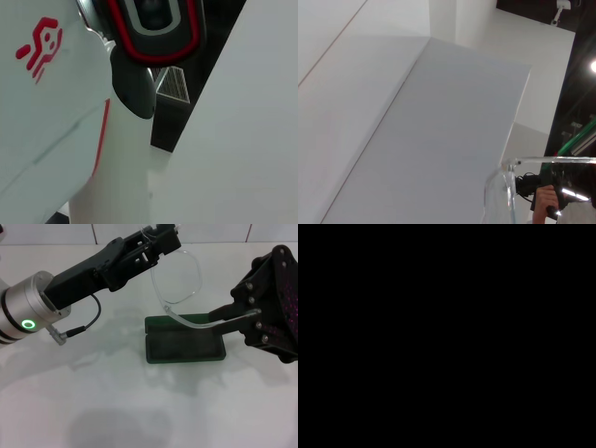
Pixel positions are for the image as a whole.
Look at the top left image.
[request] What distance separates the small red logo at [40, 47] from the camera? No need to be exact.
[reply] I'd estimate 0.27 metres.
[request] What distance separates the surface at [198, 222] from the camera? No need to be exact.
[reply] I'd estimate 0.83 metres.
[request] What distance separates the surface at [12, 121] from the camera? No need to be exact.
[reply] I'd estimate 0.28 metres.
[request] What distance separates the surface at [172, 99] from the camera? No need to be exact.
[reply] I'd estimate 4.42 metres.
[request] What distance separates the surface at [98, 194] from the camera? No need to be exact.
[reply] I'd estimate 0.44 metres.
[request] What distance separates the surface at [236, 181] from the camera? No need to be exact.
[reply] I'd estimate 0.85 metres.
